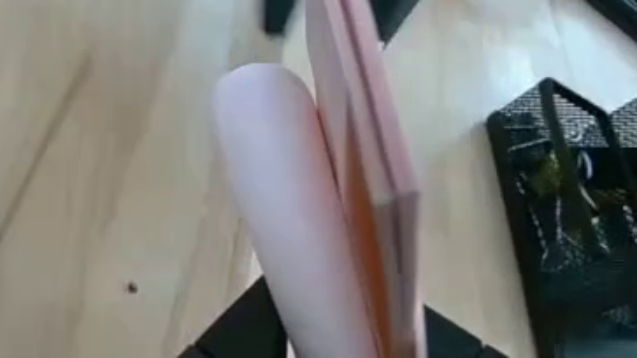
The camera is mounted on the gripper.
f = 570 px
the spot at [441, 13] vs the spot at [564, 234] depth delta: 93 millimetres
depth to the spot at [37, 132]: 158 millimetres
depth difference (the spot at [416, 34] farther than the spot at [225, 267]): 152 millimetres
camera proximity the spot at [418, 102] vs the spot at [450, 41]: the spot at [418, 102]
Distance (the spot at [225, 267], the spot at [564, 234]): 165 millimetres
